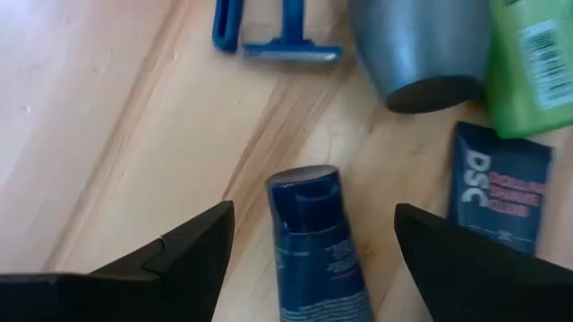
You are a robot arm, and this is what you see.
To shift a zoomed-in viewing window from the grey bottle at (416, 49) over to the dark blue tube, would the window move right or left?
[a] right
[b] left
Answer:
b
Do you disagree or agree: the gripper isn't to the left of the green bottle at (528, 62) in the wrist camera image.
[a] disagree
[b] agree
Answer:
a
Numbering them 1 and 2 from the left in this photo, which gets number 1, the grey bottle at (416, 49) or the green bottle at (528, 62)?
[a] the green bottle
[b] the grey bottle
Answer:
b
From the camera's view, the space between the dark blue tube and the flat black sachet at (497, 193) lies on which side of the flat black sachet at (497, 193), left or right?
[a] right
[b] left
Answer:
b
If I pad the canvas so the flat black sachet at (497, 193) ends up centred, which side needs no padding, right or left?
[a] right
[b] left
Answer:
b
